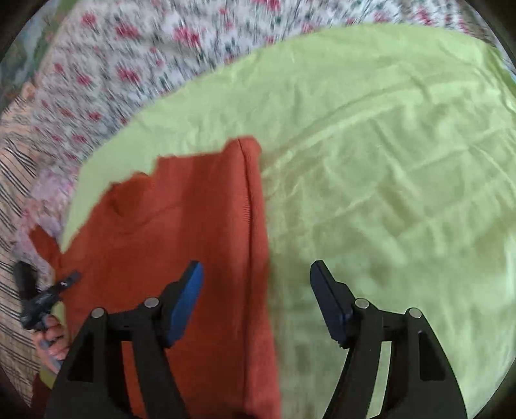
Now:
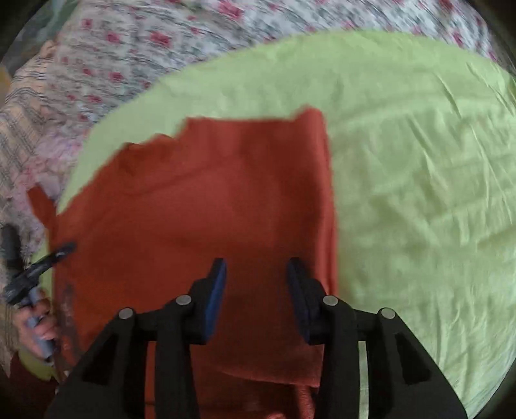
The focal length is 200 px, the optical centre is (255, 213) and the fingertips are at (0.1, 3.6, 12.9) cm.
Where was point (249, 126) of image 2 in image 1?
[207, 158]
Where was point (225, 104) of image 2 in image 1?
[194, 133]
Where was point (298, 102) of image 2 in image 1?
[258, 122]
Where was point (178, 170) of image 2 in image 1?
[157, 205]
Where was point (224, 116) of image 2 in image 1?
[193, 146]
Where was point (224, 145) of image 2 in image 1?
[191, 178]
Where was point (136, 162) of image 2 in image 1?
[121, 201]
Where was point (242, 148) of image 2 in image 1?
[205, 179]
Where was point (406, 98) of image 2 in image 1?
[369, 98]
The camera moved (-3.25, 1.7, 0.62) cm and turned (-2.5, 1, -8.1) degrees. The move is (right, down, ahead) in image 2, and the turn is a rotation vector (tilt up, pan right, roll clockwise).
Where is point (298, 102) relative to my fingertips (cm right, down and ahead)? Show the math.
In image 1: (258, 122)
Lens distortion: too large to triangulate
Depth by eye: about 18.9 cm
Right of the camera: about 4.7 cm
Down from the camera: about -12.1 cm
Offset = (right, down, depth) - fingertips = (4.7, -12.1, 18.9) - (0.1, 3.6, 12.9) = (4.6, -15.7, 6.0) cm
Between the fingers? no
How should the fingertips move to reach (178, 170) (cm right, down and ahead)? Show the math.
In image 1: (157, 205)
Lens distortion: too large to triangulate
Depth by eye: about 20.5 cm
Right of the camera: about -8.4 cm
Down from the camera: about -4.8 cm
Offset = (right, down, depth) - fingertips = (-8.4, -4.8, 20.5) - (0.1, 3.6, 12.9) = (-8.5, -8.4, 7.6) cm
Between the fingers? no
